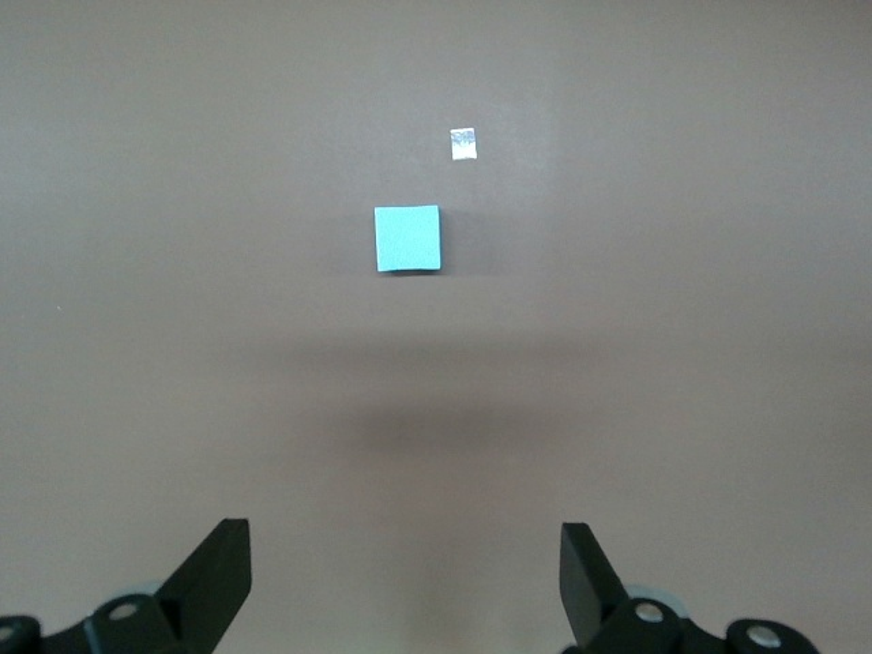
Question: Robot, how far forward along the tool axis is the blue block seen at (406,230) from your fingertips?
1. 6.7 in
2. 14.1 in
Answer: 2

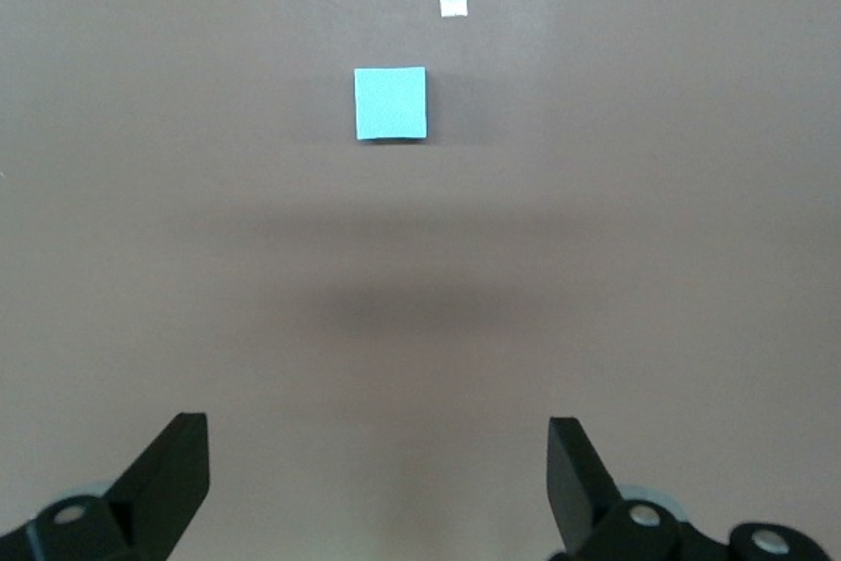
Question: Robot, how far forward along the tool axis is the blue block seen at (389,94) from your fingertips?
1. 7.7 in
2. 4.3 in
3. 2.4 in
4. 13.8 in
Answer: 4

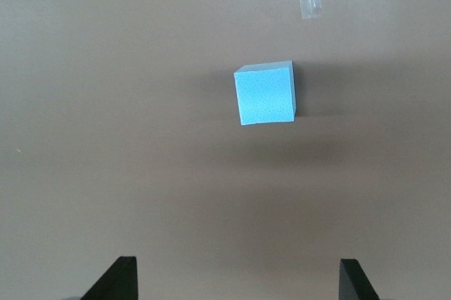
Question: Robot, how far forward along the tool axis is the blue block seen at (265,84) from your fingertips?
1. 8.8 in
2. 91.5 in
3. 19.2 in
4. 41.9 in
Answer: 1

